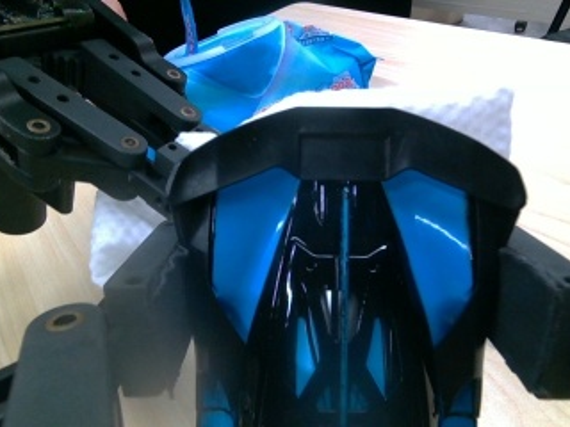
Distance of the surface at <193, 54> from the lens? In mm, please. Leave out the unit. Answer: 295
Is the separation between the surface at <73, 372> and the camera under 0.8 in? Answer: No
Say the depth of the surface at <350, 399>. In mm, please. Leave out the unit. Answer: 77
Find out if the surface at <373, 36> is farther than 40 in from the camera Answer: No
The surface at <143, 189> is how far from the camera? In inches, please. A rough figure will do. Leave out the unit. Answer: 5
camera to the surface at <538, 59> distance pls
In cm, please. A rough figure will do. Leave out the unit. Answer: 35
